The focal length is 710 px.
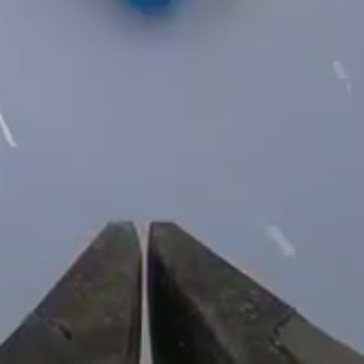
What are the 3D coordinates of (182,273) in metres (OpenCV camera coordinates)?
(0.000, 0.011, 0.088)

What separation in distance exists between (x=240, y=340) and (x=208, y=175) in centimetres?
21.3

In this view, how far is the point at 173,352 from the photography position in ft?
0.287

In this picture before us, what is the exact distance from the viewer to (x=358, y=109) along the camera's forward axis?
299mm

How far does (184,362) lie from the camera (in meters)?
0.083

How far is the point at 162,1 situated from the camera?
27.0 cm

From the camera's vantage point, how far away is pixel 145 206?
0.276m

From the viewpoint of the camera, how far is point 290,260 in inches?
11.33

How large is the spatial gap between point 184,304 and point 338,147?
0.225 meters

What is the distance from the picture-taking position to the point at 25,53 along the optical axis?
10.66 inches

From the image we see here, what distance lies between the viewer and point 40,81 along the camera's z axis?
271 mm

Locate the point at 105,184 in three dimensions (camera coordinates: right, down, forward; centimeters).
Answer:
(-3.0, 0.1, 27.4)

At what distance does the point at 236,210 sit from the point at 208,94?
0.154ft

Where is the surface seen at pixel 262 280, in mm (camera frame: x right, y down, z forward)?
(30, 37, 284)

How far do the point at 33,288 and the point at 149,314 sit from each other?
0.178m

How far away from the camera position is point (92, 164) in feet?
0.896
